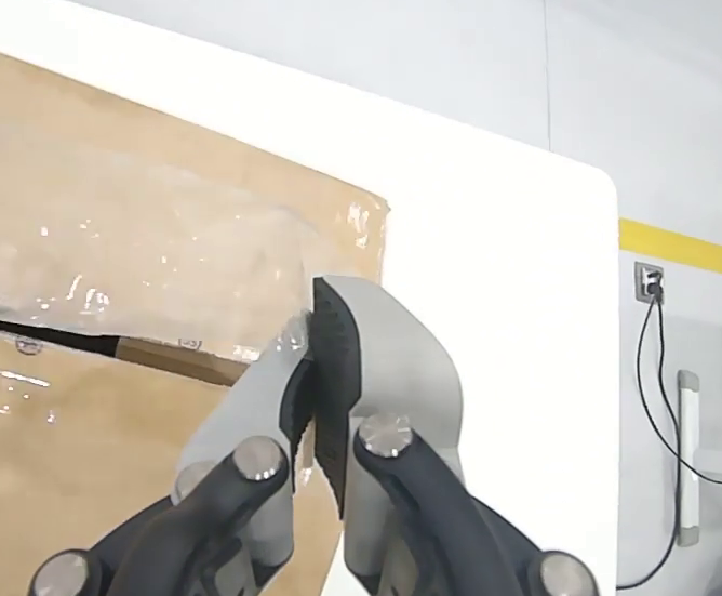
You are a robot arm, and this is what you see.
Of the spot at 295,156 and the spot at 328,425, which one is farther from the camera? Answer in a sentence.

The spot at 295,156 is farther.

How far does the spot at 471,329 lie from the point of view of this shot? Tell me briefly.

Depth: 508 mm.

Could you tell me how far apart the spot at 145,50 and the spot at 687,115 really are? Tell me briefly.

approx 1902 mm

Is the spot at 687,115 less than 3000 mm away from where the picture was taken? Answer yes or no.

yes

How far are the spot at 295,156 and the spot at 328,425 from each other? Tell me briefly.

Estimated: 389 mm.

how far away is the spot at 56,196 from the camera in this shot
Tell me briefly.

Roughly 221 mm from the viewpoint.

Please tell me the depth of the spot at 473,96 as seen from the camera. Answer in a sentence.

It's 1376 mm away.

